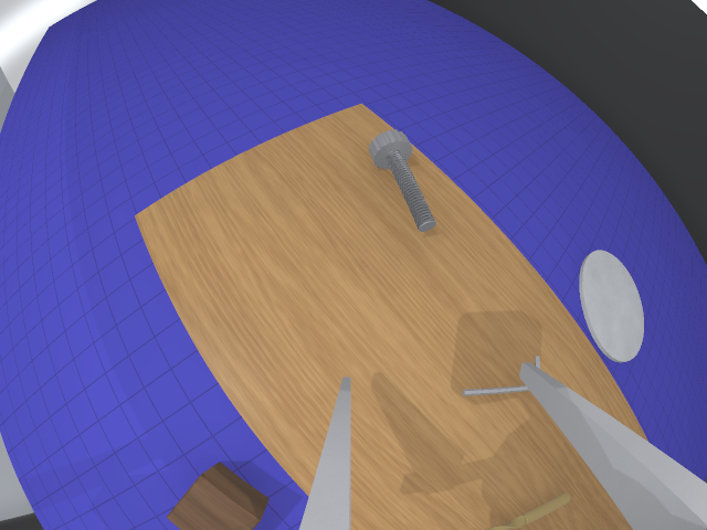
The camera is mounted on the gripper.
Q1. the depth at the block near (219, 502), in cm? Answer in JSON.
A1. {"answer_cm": 8.6}

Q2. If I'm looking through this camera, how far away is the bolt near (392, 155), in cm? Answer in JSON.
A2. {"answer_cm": 18.8}

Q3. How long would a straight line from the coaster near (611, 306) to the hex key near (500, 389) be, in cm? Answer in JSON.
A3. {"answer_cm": 14.5}

